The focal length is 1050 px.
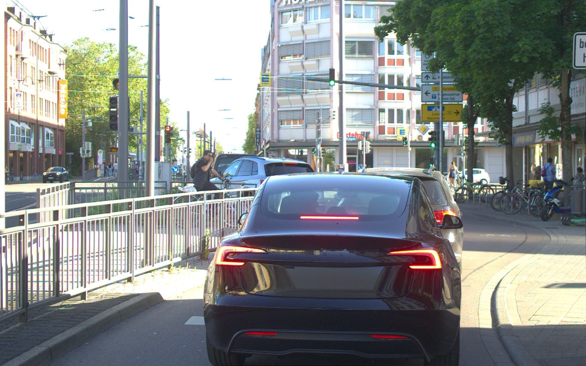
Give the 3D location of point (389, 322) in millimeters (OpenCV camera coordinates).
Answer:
(653, 943, 6906)

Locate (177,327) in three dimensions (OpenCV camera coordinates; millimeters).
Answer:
(-1050, 1365, 9697)

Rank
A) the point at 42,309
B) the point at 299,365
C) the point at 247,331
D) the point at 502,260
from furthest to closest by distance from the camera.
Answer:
the point at 502,260 > the point at 42,309 > the point at 299,365 > the point at 247,331

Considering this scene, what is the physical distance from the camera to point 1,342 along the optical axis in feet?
26.4

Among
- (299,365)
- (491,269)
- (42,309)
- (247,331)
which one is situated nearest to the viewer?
(247,331)

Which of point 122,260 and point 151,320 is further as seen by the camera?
point 122,260

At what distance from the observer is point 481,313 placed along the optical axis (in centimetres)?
1063

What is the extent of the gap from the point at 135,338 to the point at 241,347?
228 centimetres

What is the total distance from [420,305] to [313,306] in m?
0.72

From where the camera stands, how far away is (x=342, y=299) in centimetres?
681

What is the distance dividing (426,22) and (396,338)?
31451 millimetres

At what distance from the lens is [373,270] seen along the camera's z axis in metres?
6.83

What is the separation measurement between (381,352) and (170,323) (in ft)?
11.5

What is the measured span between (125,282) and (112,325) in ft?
7.83

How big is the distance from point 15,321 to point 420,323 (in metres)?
3.40

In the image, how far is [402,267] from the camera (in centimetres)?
681

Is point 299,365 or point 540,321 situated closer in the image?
point 299,365

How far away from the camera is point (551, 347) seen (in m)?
8.68

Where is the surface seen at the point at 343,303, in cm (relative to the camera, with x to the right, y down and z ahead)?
(34, 80, 678)

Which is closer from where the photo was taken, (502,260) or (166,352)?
(166,352)

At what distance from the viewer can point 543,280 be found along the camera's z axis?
45.1 feet

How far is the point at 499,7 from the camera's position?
26964 millimetres

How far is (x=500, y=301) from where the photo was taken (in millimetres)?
11778
